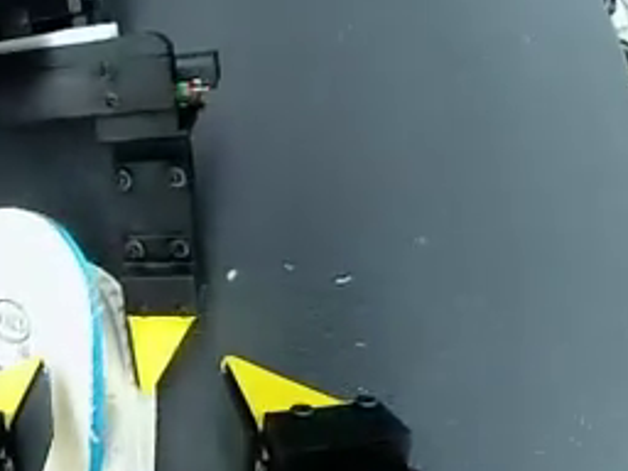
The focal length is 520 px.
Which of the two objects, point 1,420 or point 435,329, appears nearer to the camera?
point 1,420

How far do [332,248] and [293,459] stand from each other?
0.103 meters

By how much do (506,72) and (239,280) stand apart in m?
0.137

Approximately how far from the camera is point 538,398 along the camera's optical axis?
18.3 centimetres

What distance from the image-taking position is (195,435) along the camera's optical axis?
0.555ft

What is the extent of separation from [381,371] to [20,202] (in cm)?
14.8

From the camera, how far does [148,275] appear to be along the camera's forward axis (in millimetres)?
133

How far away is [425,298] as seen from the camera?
18.4 centimetres

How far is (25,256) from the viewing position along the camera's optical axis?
4.85 inches

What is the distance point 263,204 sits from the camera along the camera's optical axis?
7.18 inches

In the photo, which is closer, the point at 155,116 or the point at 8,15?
the point at 8,15

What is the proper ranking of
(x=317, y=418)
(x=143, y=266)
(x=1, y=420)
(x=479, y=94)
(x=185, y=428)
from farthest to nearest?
(x=479, y=94), (x=185, y=428), (x=143, y=266), (x=317, y=418), (x=1, y=420)

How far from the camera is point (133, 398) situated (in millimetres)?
145

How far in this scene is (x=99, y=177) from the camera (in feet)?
0.582

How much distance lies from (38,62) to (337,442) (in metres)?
0.102

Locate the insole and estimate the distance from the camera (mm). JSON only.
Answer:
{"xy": [25, 268], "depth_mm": 122}

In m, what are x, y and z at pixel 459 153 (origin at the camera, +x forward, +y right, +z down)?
(0.192, 0.057, -0.029)

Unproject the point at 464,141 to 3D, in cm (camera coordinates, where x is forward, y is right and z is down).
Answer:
(19.3, 6.0, -3.4)
